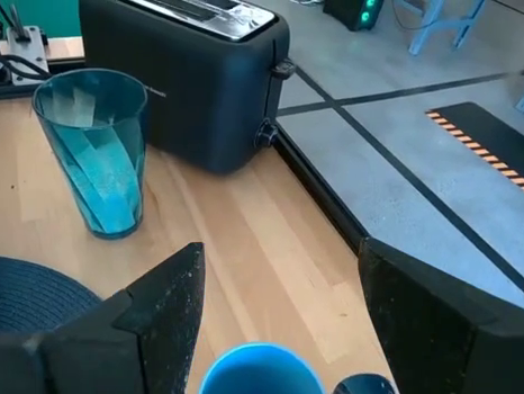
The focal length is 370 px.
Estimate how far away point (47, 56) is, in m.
0.604
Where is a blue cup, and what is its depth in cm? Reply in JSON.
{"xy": [260, 375], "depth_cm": 24.9}
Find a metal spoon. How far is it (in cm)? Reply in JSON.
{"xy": [362, 388], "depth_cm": 18.9}
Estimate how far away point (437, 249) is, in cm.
154.5
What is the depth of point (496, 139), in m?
2.204
